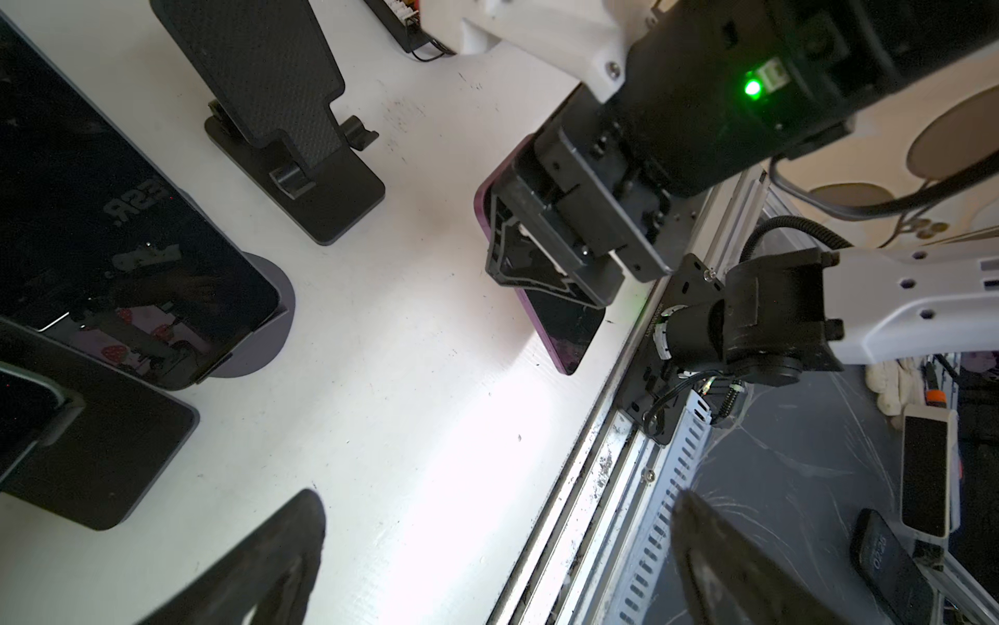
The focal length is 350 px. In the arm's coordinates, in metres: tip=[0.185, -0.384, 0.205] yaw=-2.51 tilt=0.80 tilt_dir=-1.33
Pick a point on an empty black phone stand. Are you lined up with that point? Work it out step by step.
Empty black phone stand: pixel (291, 125)
Spot straight below the gripper: (403, 447)
Error right in the image ≈ -0.087 m
Error up in the image ≈ 0.178 m
Image right, in the arm's axes = (cos(yaw), sin(yaw)) = (cos(-2.51), sin(-2.51)) = (-0.807, -0.590)
Image up, in the arm's axes = (-sin(yaw), cos(yaw)) = (0.590, -0.807)
Move = error right * image right + error up * image up = -0.087 * (-0.807, -0.590) + 0.178 * (0.590, -0.807) = (0.175, -0.092) m
Goal = tip + move = (0.185, -0.384) + (0.175, -0.092) = (0.360, -0.476) m
Length of the move = sqrt(0.175^2 + (-0.092)^2) = 0.198 m
Lined up (within 0.02 m)? 0.198 >= 0.02, so no
